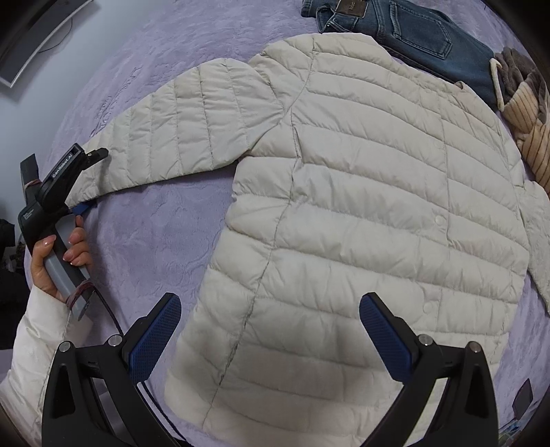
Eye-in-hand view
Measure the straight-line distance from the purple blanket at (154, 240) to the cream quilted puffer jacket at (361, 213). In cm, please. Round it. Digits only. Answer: 21
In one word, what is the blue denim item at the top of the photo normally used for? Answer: Clothing
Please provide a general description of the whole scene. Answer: A cream quilted jacket is spread out across a purple fabric surface, with blue denim and a brown striped garment lying beyond it. At the left, a hand emerging from a white sleeve holds a dark handheld device near the end of one of the jacket's sleeves. Two black gripper fingers with blue pads extend into view from the bottom of the photo.
